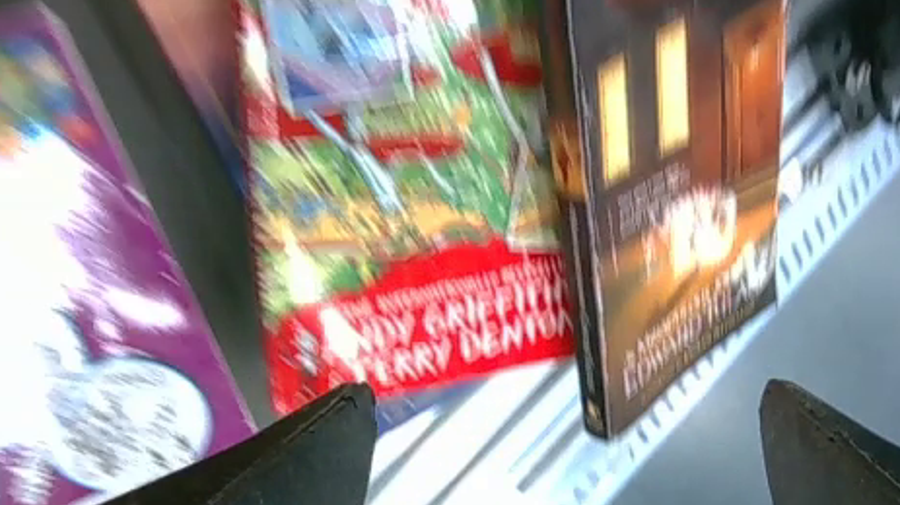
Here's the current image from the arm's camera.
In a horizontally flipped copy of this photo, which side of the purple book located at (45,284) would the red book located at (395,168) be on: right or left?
Left.
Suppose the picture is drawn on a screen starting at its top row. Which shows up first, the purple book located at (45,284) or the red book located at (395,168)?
The red book.
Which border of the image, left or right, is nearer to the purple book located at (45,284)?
Left.
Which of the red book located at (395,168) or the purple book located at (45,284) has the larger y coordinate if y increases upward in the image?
The red book.
